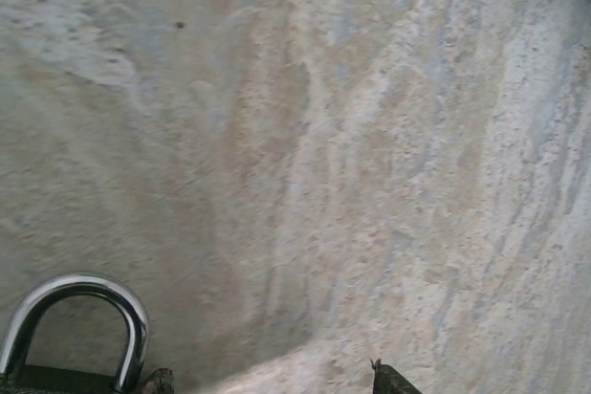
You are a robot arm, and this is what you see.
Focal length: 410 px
**Question:** To line up with the silver shackle seen at (57, 288), should the gripper slide right or left?
**Answer:** left

**Question:** Should the gripper be moved down or up in the picture so that it moves toward the silver shackle seen at (57, 288)?
**Answer:** up

